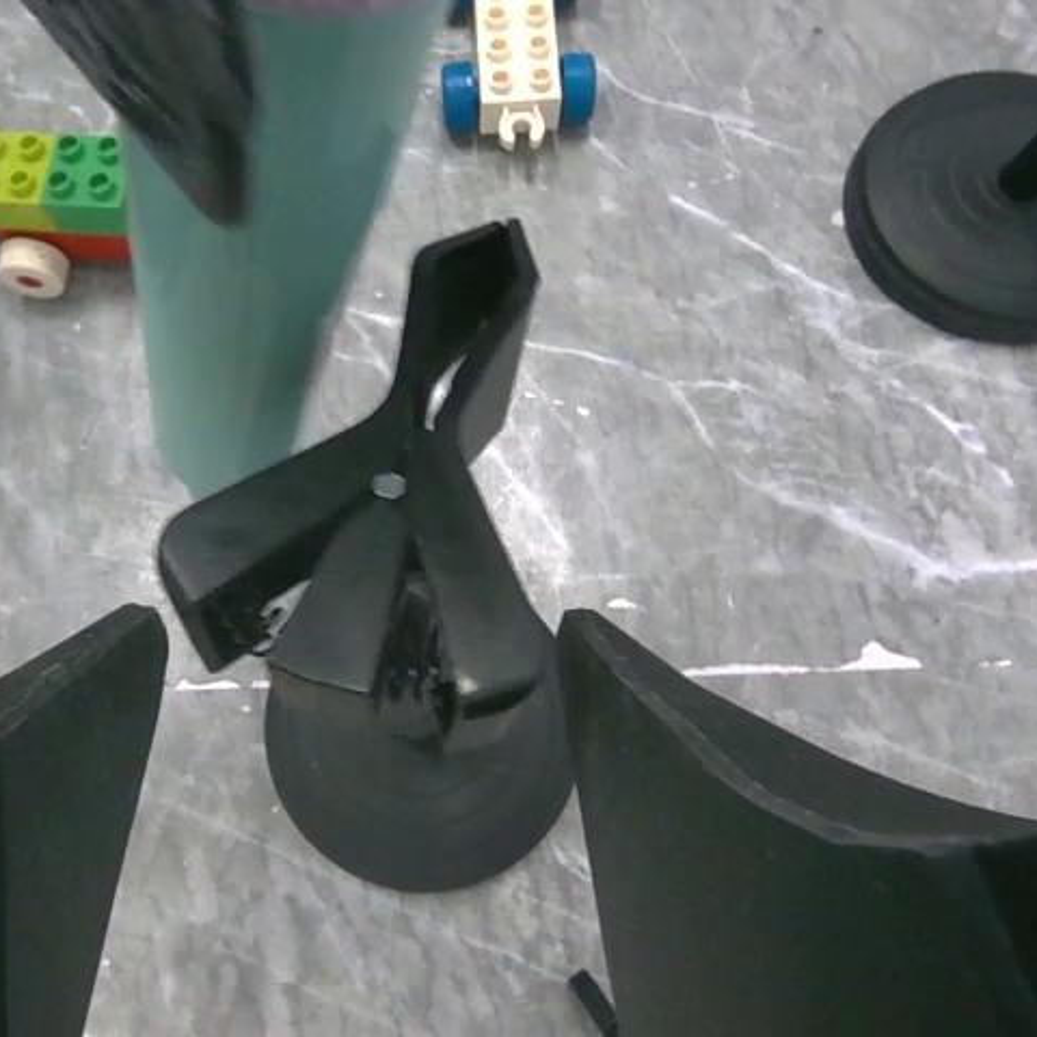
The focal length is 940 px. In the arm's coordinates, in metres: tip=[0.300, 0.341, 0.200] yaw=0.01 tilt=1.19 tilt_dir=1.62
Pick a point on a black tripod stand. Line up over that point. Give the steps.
Black tripod stand: pixel (1005, 189)
Spot straight below the gripper: (354, 631)
Gap right in the picture ~ 0.225 m
Gap up in the picture ~ 0.200 m
Picture right, in the arm's axes = (cos(yaw), sin(yaw)) = (cos(0.01), sin(0.01)) = (1.000, 0.010)
Picture up, in the arm's axes = (-sin(yaw), cos(yaw)) = (-0.010, 1.000)
Move = gap right * picture right + gap up * picture up = 0.225 * (1.000, 0.010) + 0.200 * (-0.010, 1.000) = (0.223, 0.202) m
Target = tip + move = (0.300, 0.341) + (0.223, 0.202) = (0.523, 0.543) m
Distance to move = sqrt(0.223**2 + 0.202**2) = 0.301 m
Lined up before the move (within 0.02 m)? 0.301 >= 0.02, so no
